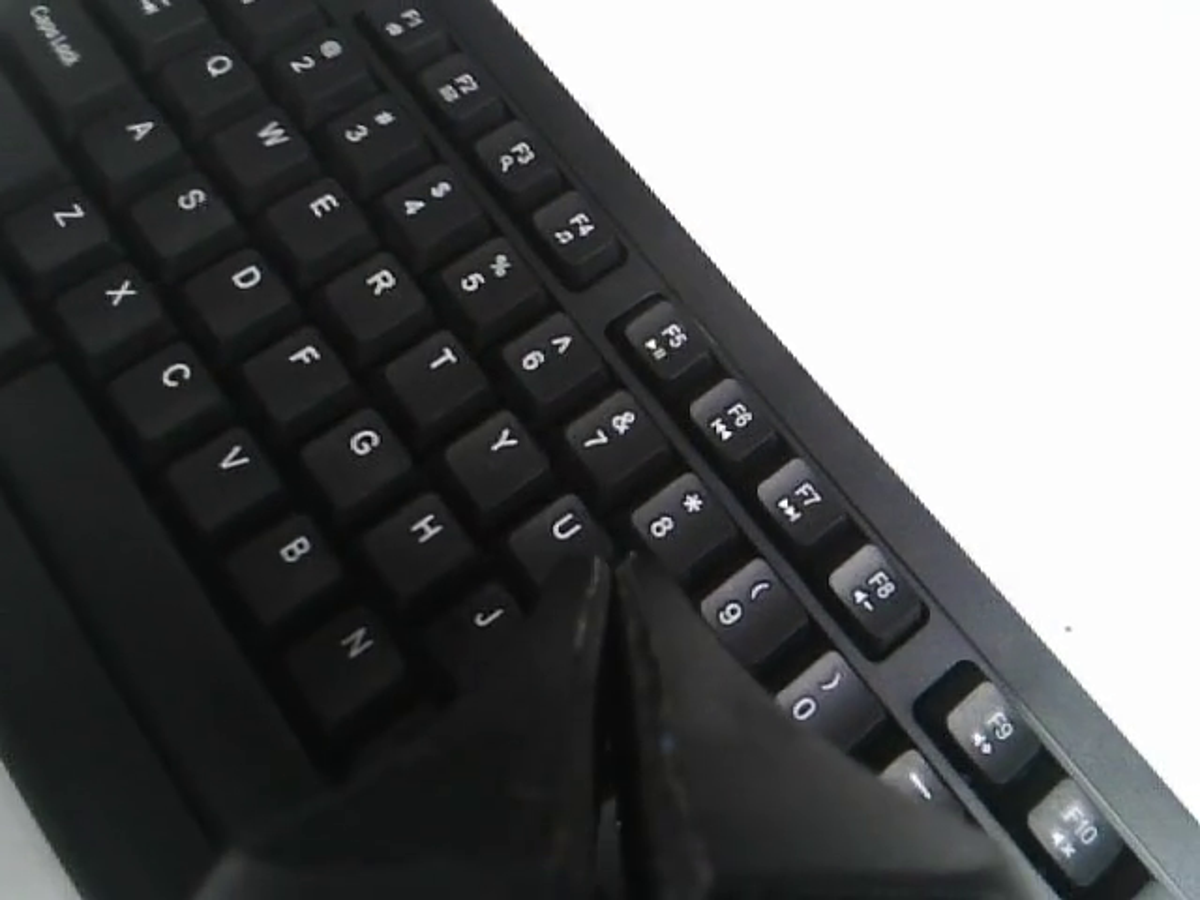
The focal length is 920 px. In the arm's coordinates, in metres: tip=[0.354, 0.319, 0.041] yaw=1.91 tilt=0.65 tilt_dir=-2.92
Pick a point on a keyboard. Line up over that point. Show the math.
Keyboard: at (364, 347)
Spot straight below the gripper: (587, 676)
Offset right in the image ~ -0.041 m
Offset up in the image ~ 0.056 m
Image right, in the arm's axes = (cos(yaw), sin(yaw)) = (cos(1.91), sin(1.91)) = (-0.333, 0.943)
Image up, in the arm's axes = (-sin(yaw), cos(yaw)) = (-0.943, -0.333)
Move = offset right * image right + offset up * image up = -0.041 * (-0.333, 0.943) + 0.056 * (-0.943, -0.333) = (-0.039, -0.057) m
New position = tip + move = (0.354, 0.319) + (-0.039, -0.057) = (0.315, 0.262) m
Distance to move = sqrt((-0.039)**2 + (-0.057)**2) = 0.069 m
Lined up to begin with (within 0.02 m)? 0.069 >= 0.02, so no
